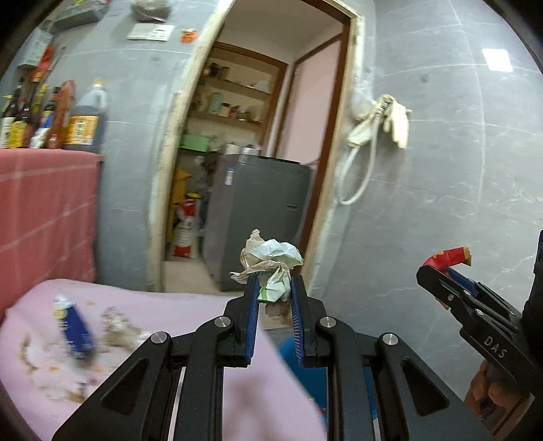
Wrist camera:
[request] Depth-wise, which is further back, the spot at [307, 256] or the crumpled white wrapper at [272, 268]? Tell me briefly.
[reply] the spot at [307, 256]
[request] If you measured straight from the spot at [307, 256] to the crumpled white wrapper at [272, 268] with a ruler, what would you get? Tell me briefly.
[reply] 36.5 inches or so.
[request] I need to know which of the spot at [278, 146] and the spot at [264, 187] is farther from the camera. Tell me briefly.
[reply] The spot at [278, 146] sits farther back.
